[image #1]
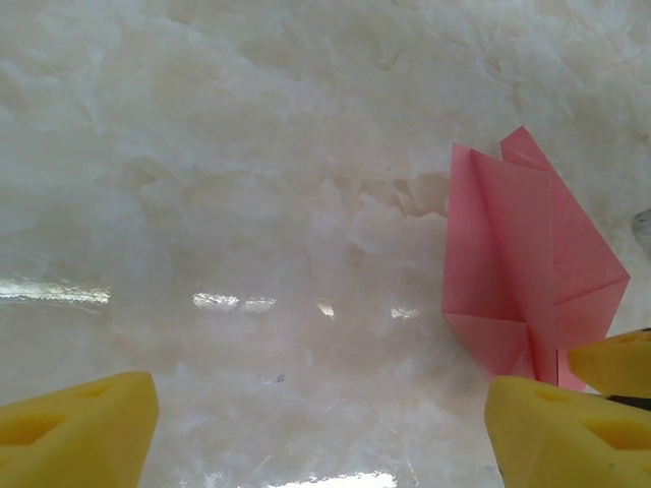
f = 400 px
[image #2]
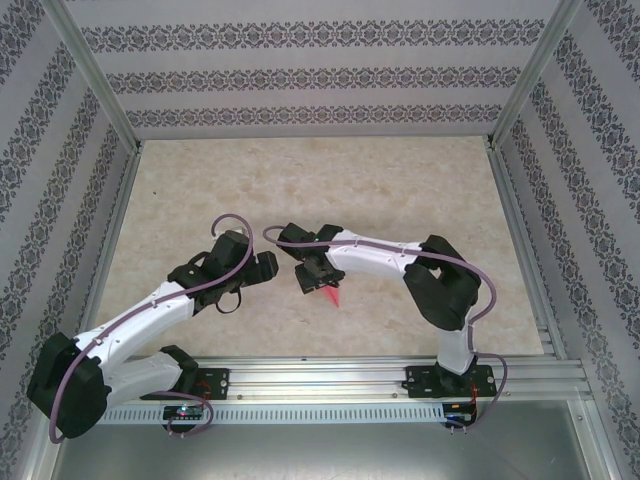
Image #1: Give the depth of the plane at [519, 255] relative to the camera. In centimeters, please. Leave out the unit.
23.3
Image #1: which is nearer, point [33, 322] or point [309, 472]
point [33, 322]
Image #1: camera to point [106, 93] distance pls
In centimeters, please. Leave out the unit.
17.2
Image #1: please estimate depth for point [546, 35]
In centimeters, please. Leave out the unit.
28.2
